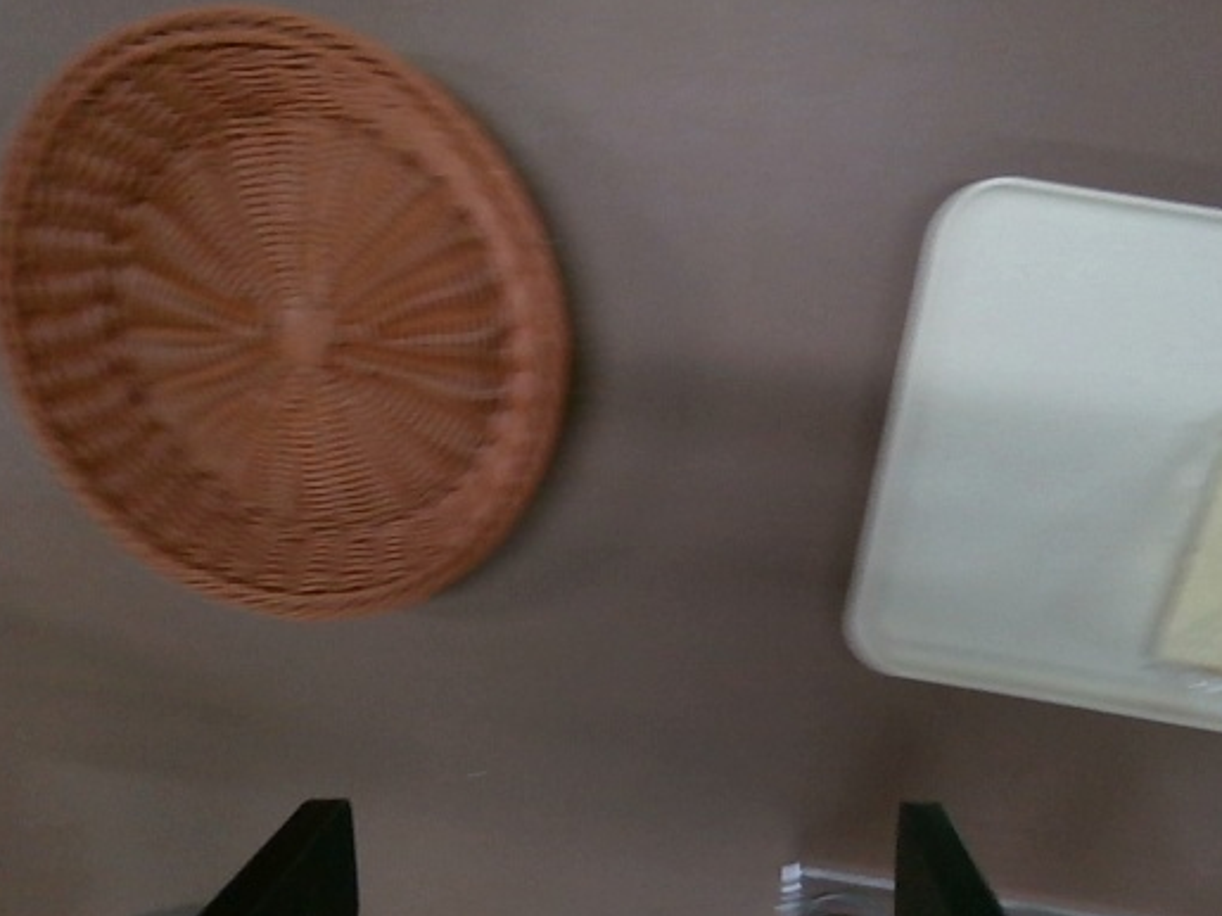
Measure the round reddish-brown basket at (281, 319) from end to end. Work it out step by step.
Actual size: about 28.8 cm
Edge pixels: (75, 65), (484, 556)
Size in pixels = sqrt((484 - 75)^2 + (556 - 65)^2) = 639 px
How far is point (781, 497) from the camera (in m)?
0.501
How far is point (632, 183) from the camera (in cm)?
45.8
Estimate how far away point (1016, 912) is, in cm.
56.9
